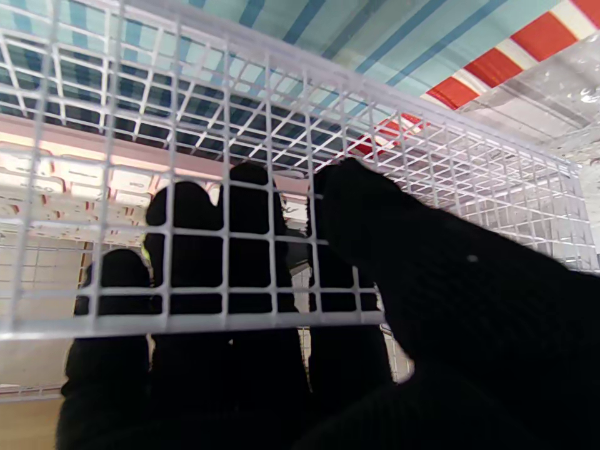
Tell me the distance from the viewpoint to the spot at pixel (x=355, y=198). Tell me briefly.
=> 7.5 centimetres, roughly.
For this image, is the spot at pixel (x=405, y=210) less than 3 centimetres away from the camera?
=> no
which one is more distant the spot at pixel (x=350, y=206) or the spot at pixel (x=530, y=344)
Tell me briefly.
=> Farther: the spot at pixel (x=350, y=206)
